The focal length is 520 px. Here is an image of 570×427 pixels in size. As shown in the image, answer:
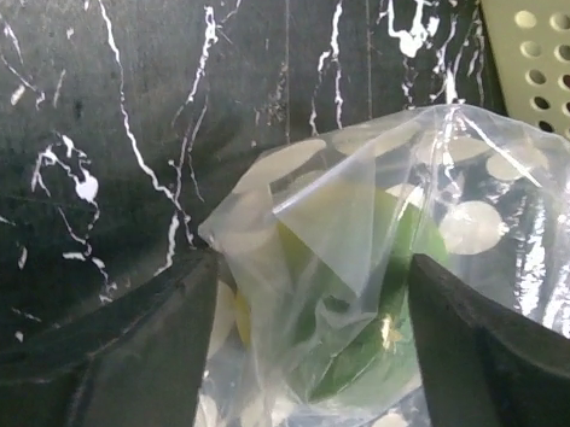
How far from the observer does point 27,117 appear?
0.128 m

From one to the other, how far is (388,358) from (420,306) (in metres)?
0.031

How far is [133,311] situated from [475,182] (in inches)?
4.09

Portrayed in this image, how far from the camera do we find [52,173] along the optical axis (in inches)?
5.33

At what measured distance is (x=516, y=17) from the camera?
0.686 ft

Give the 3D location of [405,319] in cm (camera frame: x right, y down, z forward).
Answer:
(3.4, 3.0, 14.8)

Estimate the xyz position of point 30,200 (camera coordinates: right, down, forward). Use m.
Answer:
(-0.063, -0.003, 0.134)

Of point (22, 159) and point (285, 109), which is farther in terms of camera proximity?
point (285, 109)

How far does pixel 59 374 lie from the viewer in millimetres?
65

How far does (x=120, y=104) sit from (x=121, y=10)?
2.4 cm

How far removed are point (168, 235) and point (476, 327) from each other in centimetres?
10.1

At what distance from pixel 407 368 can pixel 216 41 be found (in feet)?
0.369

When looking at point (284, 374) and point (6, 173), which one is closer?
point (6, 173)

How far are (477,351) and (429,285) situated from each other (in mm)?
36

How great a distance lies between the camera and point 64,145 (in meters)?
0.135

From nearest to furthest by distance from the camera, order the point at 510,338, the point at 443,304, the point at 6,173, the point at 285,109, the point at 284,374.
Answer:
the point at 510,338 → the point at 443,304 → the point at 6,173 → the point at 284,374 → the point at 285,109

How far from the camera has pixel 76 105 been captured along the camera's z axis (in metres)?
0.134

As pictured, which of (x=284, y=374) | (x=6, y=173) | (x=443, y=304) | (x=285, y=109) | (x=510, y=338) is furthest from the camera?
(x=285, y=109)

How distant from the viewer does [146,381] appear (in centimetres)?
9.0

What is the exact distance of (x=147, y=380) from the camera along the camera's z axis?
9.1cm

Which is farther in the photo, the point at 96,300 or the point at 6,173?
the point at 96,300

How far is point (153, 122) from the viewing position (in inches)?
5.81

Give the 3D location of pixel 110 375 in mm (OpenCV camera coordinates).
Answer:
(-24, 23, 75)
